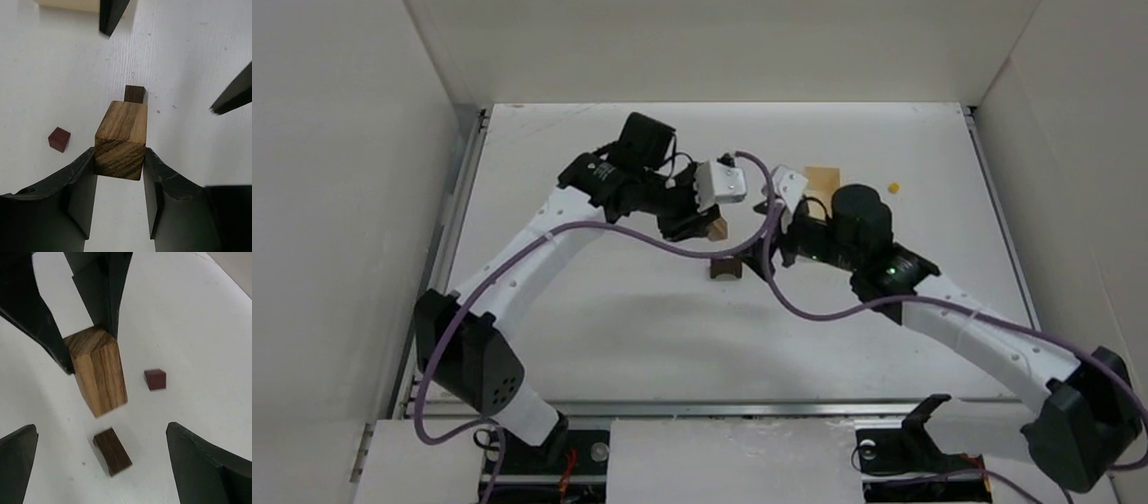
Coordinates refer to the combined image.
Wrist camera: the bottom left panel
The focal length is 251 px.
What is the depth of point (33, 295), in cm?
11.3
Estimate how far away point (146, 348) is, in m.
0.458
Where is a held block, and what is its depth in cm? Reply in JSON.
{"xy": [99, 372], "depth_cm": 16.9}
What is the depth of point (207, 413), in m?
0.414
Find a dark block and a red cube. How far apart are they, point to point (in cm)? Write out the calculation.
Dark block: pixel (112, 451), depth ≈ 34.1 cm
Red cube: pixel (155, 378), depth ≈ 41.6 cm
Difference across the image ≈ 12.7 cm
Depth difference = 41.6 - 34.1 = 7.5 cm
Total distance = sqrt(difference across the image^2 + depth difference^2) = sqrt(12.7^2 + 7.5^2) = 14.7 cm
